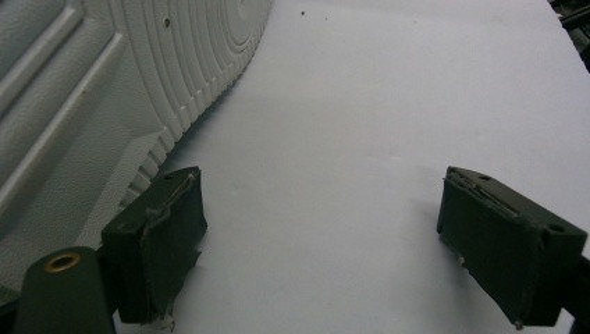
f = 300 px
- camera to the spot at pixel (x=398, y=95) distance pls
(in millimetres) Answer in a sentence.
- From where the picture was taken, the spot at pixel (x=398, y=95) is about 136mm away.
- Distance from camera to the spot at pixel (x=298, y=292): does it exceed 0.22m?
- No.
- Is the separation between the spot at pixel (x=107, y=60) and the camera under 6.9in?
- Yes.
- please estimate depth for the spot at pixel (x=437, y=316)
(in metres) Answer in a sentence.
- In this image, the depth of the spot at pixel (x=437, y=316) is roughly 0.090m.
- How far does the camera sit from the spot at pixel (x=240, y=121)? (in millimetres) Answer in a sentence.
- The spot at pixel (x=240, y=121) sits 129mm from the camera.
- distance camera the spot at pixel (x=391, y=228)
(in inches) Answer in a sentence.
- From the viewpoint of this photo, the spot at pixel (x=391, y=228) is 4.1in away.
